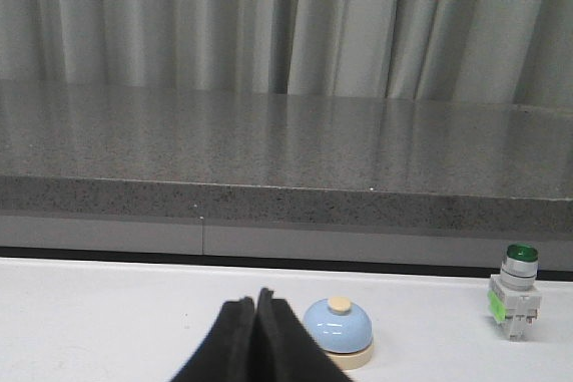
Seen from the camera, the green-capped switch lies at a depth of 42.1 cm.
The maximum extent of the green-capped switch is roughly 9.0 cm.
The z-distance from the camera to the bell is 39.5 cm.
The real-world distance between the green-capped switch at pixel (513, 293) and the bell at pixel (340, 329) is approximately 15.6 cm.
